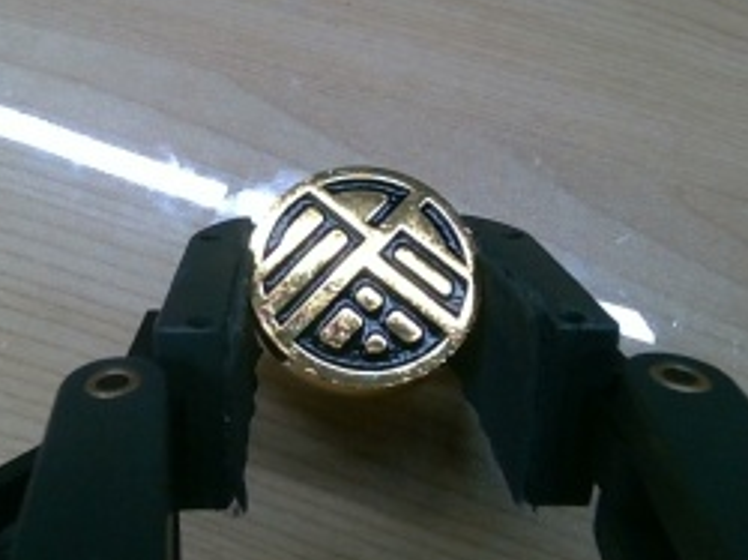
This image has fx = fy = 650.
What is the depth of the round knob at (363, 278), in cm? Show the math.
Actual size ≈ 3.0 cm
Edges: (363, 169), (363, 387)
Size in the image = 387 - 169 = 218 px
Distance = focal length · actual size / size in the image = 650 · 3.0 / 218 = 8.9 cm
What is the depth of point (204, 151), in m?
0.133
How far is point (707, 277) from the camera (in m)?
0.120
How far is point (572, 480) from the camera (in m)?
0.073
